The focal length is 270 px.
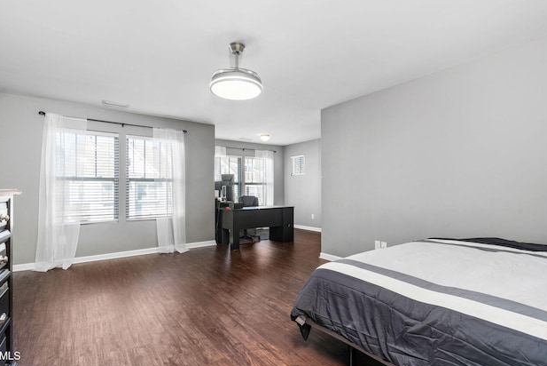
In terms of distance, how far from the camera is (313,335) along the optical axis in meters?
2.18

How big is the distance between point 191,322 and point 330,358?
122 cm

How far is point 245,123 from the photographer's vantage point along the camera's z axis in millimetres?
5649

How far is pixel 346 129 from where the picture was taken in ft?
13.6

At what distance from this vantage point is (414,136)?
3.30 meters

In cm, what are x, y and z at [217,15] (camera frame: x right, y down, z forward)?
(-43, -129, 212)

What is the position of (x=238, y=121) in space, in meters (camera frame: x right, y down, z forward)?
(-0.71, -1.23, 5.50)

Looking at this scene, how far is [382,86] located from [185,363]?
141 inches

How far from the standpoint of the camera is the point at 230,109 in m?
4.71

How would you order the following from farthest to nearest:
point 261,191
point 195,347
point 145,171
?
point 261,191
point 145,171
point 195,347

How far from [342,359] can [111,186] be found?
4431 millimetres

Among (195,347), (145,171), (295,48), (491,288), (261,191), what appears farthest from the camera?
(261,191)

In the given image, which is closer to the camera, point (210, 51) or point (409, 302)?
point (409, 302)

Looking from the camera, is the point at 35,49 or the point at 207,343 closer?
the point at 207,343

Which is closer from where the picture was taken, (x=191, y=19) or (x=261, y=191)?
(x=191, y=19)

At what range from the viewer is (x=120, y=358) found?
1.90 meters

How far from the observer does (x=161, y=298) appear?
2.95 m

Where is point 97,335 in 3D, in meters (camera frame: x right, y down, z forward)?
(-1.41, 1.22, 2.20)

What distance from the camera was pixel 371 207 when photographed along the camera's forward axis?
3790 millimetres

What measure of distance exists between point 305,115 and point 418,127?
2231 mm

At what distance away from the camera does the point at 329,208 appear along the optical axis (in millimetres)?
4425

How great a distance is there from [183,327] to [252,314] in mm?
603

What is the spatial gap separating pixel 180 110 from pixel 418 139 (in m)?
3.71
